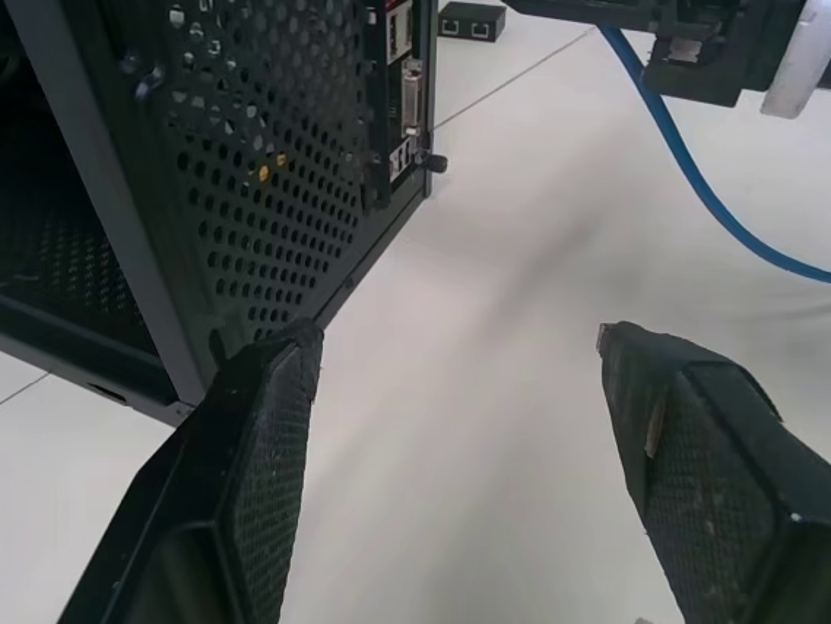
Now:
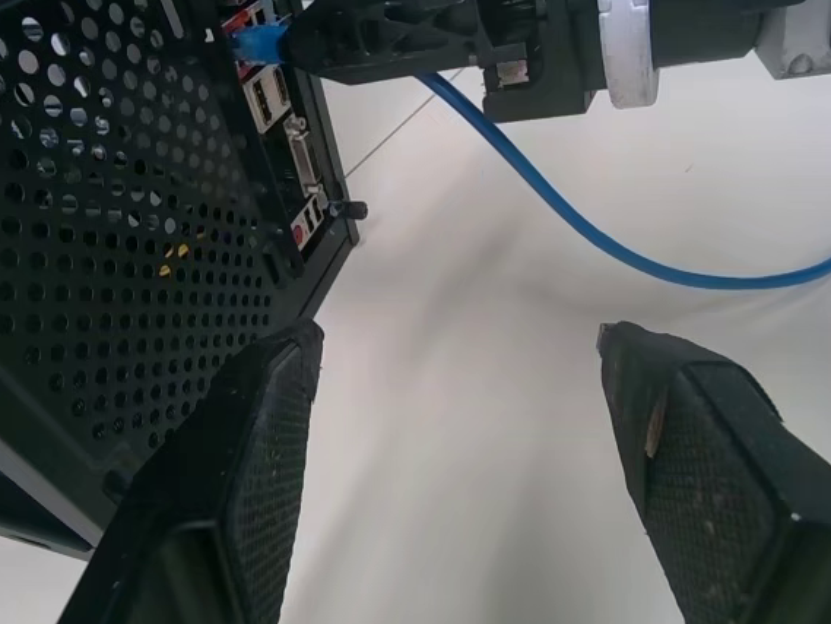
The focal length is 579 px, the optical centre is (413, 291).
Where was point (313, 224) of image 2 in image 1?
[401, 165]
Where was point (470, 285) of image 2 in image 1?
[533, 252]
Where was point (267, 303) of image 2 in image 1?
[353, 224]
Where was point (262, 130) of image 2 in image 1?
[388, 62]
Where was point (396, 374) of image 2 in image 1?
[454, 315]
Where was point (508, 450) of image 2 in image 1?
[553, 397]
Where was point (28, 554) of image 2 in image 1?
[97, 403]
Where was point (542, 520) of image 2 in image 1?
[577, 461]
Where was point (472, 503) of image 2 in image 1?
[514, 435]
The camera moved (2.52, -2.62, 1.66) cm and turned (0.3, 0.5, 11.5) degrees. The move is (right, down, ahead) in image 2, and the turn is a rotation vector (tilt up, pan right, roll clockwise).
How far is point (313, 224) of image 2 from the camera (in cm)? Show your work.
Same point in image 1: (401, 165)
Lens distortion: small
Corrected for the turn = (401, 165) rotated by (-0.3, -0.5, -11.5) degrees = (371, 174)
Shift in x = 371 - 313 = 58 px
Pixels from centre = 371 - 413 = -42 px
Depth = (focal length * move right - pixels from centre * move ahead) / shift = (579 * 2.52 - (-42) * 1.66) / 58 = (1459.08 - (-69.72)) / 58 = 1528.8 / 58 = 26.4 cm
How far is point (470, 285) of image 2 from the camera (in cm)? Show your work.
Same point in image 1: (533, 252)
Lens distortion: small
Corrected for the turn = (533, 252) rotated by (-0.3, -0.5, -11.5) degrees = (518, 233)
Shift in y = 233 - 285 = -52 px
Pixels from centre = 233 - 291 = -58 px
Depth = (focal length * move down - pixels from centre * move ahead) / shift = (579 * (-2.62) - (-58) * 1.66) / (-52) = (-1516.98 - (-96.28)) / (-52) = -1420.7 / (-52) = 27.3 cm
